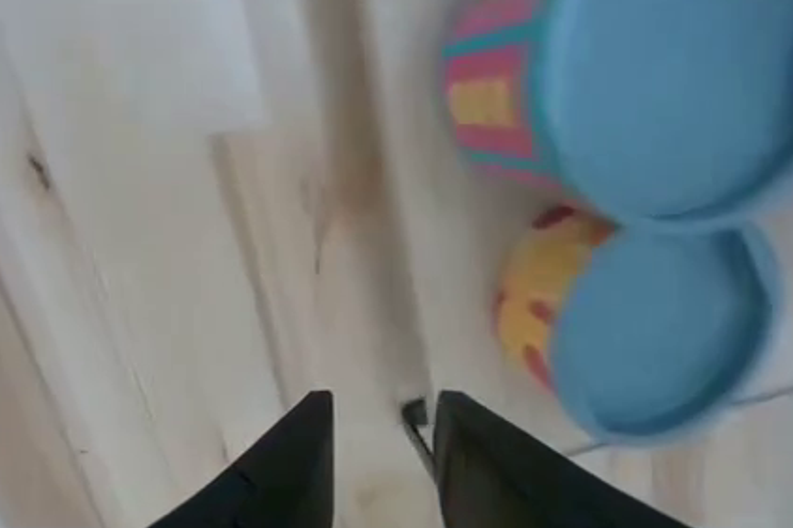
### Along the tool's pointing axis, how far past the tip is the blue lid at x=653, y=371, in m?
Close to 0.077 m.

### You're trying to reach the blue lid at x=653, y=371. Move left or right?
The blue lid at x=653, y=371? right.

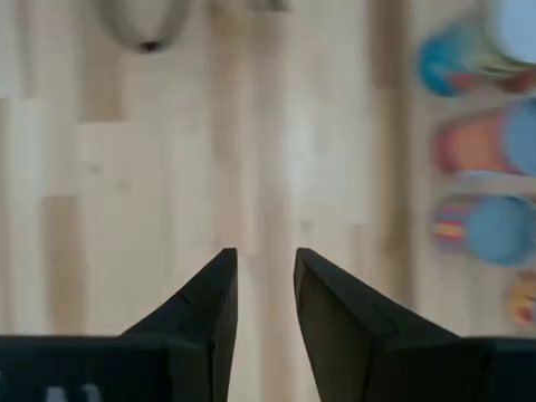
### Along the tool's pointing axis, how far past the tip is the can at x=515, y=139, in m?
Close to 0.190 m.

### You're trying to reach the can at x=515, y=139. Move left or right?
The can at x=515, y=139? right.

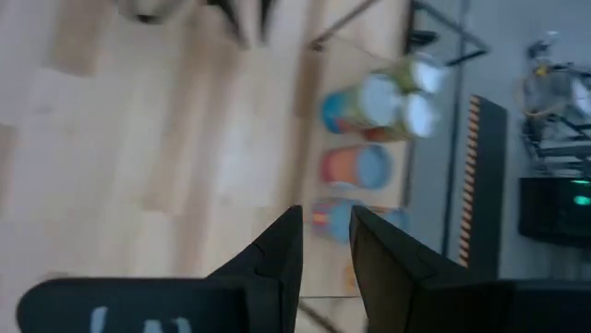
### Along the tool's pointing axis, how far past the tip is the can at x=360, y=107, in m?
Close to 0.285 m.

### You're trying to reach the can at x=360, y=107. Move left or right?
The can at x=360, y=107? right.

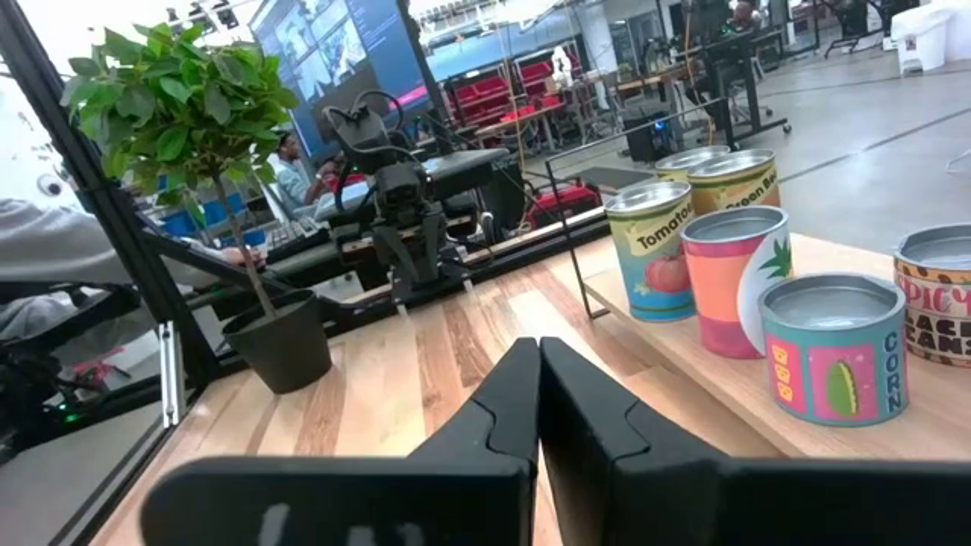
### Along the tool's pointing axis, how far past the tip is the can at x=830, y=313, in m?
Close to 0.138 m.

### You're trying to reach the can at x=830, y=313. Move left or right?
The can at x=830, y=313? right.

